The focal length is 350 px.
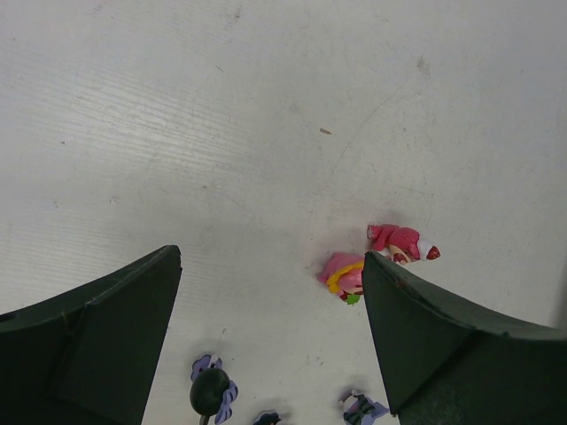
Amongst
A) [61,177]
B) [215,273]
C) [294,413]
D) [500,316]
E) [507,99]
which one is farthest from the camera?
[507,99]

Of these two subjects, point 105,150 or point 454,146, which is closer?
point 105,150

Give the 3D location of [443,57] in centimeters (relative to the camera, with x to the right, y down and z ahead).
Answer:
(16.9, -16.7, 36.0)

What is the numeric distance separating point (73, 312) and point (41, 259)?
0.233m

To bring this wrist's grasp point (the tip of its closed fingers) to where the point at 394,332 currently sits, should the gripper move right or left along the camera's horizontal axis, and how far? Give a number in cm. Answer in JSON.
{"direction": "right", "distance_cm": 3.9}

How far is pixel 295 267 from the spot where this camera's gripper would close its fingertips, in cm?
19.3

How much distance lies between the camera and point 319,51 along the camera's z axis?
1.037ft

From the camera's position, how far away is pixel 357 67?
330 mm

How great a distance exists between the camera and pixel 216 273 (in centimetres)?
31.3

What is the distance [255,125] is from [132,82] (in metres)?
0.103

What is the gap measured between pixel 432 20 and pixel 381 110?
10.8 cm

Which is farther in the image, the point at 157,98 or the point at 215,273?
the point at 215,273

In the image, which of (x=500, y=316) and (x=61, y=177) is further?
(x=61, y=177)

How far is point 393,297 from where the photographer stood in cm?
10.6

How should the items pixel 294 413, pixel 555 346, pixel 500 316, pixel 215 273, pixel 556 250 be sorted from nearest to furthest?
pixel 555 346
pixel 500 316
pixel 215 273
pixel 294 413
pixel 556 250

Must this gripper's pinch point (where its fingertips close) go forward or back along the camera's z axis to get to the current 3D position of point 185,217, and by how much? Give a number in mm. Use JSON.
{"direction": "forward", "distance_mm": 148}

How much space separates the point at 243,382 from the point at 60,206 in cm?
22.7

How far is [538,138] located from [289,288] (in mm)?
358

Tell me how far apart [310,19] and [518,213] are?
0.342m

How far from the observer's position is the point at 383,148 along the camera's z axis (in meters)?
0.352

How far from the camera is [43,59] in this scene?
249 mm

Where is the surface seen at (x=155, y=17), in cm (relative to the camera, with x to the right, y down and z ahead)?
(-9.8, -15.5, 26.9)

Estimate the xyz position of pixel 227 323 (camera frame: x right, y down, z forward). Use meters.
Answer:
(-0.051, 0.100, 0.324)

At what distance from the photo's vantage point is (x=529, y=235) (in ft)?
1.446

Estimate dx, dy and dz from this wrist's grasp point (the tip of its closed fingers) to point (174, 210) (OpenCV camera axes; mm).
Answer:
(-86, -22, 144)

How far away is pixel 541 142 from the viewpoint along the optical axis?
1.393 feet

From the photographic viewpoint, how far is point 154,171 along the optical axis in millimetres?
284
